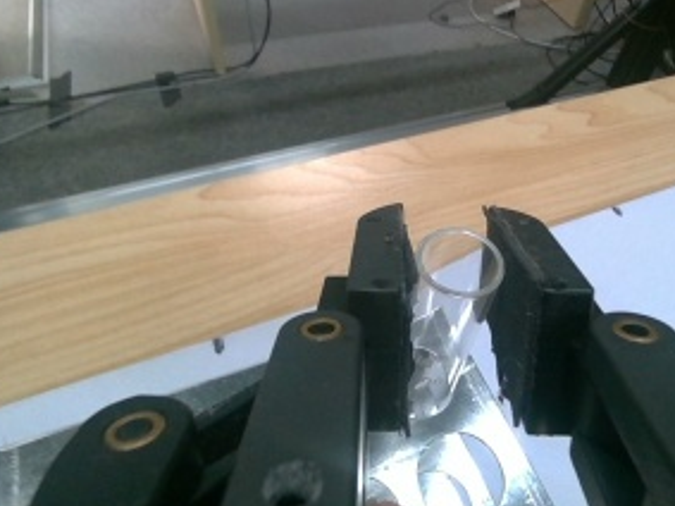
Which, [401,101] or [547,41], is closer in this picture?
[401,101]

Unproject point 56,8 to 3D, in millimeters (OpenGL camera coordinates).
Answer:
(-845, 742, -1632)

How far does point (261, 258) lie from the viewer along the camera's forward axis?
25.4cm

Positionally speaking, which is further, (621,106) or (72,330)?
(621,106)

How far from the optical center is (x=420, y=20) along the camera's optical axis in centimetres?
164.3

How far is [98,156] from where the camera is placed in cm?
123.5

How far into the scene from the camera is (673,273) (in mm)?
226

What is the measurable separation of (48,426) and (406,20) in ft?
5.567

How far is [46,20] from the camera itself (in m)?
1.586

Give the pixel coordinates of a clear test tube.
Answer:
(449, 316)

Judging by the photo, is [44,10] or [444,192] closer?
[444,192]

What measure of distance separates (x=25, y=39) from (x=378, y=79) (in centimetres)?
99.6

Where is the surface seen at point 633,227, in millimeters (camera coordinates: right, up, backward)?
(147, 12, -243)

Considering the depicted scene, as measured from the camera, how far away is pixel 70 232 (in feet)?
0.868

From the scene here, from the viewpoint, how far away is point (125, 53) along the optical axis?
1487 millimetres

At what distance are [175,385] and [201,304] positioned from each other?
5.1 centimetres

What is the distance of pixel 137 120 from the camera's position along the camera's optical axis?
131.2 cm
